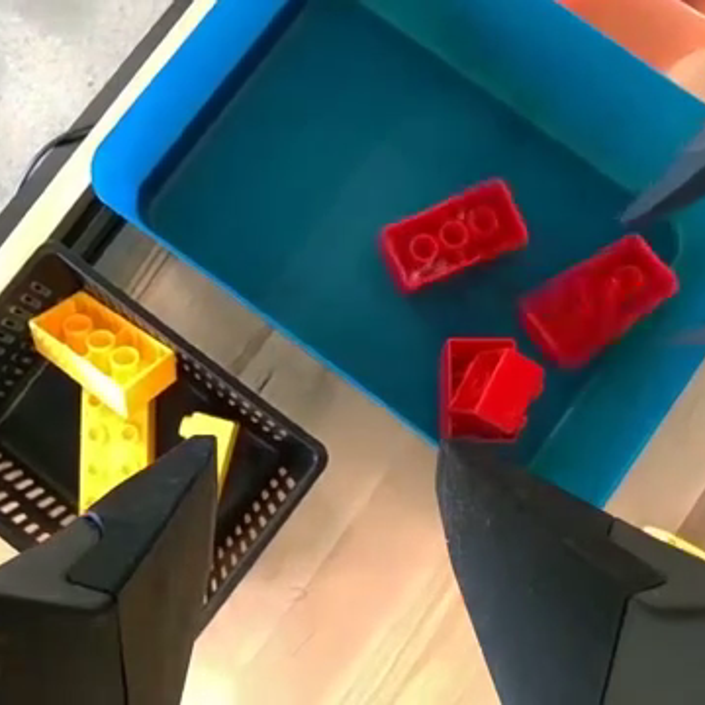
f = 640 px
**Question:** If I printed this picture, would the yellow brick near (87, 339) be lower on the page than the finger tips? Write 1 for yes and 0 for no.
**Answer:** 0

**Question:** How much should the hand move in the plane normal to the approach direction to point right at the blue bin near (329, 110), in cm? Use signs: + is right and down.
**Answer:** [1.5, -6.4]

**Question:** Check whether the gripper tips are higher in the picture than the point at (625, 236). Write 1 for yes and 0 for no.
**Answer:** 0

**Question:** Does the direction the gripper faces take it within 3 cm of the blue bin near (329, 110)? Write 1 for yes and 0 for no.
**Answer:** 0

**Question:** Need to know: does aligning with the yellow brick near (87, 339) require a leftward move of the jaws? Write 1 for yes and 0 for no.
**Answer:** 1

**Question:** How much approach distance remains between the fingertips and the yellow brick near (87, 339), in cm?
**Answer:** 17.9

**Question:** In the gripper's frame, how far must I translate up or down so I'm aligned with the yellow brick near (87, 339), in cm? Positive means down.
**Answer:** 3.6

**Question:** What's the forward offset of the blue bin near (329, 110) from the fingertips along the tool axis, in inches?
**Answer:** 10.3

